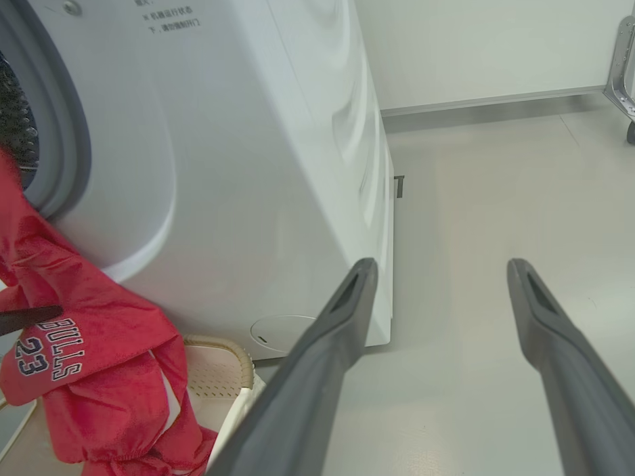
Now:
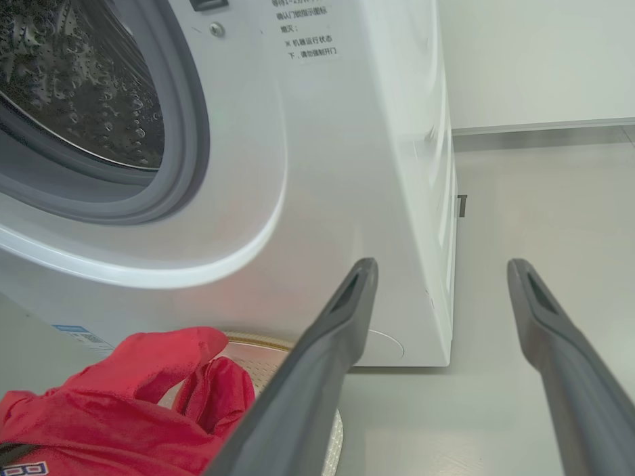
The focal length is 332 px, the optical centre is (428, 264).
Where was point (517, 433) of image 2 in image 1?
[459, 399]
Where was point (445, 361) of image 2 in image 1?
[385, 339]
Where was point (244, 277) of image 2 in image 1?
[153, 276]
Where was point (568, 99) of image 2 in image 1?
[495, 74]
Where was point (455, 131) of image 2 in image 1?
[384, 112]
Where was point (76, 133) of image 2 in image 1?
out of view
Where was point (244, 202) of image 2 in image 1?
[138, 195]
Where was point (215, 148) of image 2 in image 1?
[94, 138]
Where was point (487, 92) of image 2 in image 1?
[414, 69]
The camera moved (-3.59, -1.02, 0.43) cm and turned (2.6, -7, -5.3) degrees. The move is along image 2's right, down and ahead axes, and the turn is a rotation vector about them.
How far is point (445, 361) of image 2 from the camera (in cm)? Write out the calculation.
Same point in image 1: (385, 339)
Lens distortion: small
With the camera's turn undone = (385, 339) rotated by (-2.6, 7, 5.3) degrees = (418, 352)
Shift in x = 418 − 445 = -27 px
Pixels from centre = 418 − 428 = -10 px
Depth = (focal length × move right − pixels from centre × move ahead) / shift = (332 × (-3.59) − (-10) × 0.43) / (-27) = (-1191.88 − (-4.3)) / (-27) = -1187.58 / (-27) = 44.0 cm
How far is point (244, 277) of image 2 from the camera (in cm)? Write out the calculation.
Same point in image 1: (153, 276)
Lens distortion: too large to triangulate
Depth by eye ≈ 32.8 cm
